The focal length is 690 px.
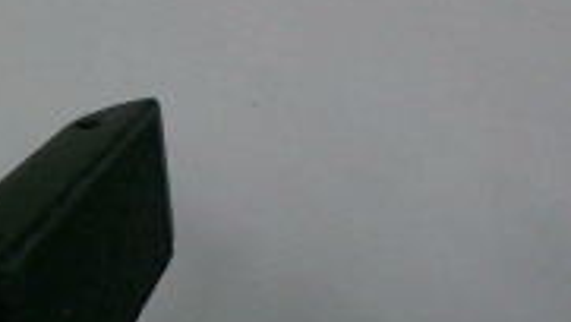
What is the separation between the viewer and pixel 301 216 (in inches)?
6.00

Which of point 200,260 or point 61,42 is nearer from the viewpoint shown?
point 200,260

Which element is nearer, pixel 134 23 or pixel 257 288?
pixel 257 288

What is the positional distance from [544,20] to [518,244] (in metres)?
0.081

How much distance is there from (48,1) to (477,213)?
0.398ft

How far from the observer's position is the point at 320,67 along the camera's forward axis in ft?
0.585

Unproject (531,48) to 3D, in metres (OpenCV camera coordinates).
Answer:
(0.071, -0.032, 0.189)

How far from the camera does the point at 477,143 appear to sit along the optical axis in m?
0.168

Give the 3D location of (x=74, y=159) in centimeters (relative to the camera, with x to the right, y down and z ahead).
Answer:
(-2.3, 0.0, 8.1)

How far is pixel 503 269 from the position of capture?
0.486 ft

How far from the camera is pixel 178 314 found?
0.138 metres

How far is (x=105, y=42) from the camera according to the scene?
0.178 meters

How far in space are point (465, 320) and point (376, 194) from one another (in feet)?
0.111

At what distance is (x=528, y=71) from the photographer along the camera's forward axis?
184 mm

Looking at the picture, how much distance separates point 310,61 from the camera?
18.0cm

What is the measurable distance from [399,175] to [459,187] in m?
0.015

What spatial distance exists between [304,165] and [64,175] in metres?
0.088

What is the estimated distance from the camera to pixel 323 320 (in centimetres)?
13.9

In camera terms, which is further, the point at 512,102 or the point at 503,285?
the point at 512,102

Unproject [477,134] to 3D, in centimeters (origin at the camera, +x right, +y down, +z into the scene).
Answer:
(4.9, -0.7, 17.0)

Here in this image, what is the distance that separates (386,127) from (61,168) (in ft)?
0.337
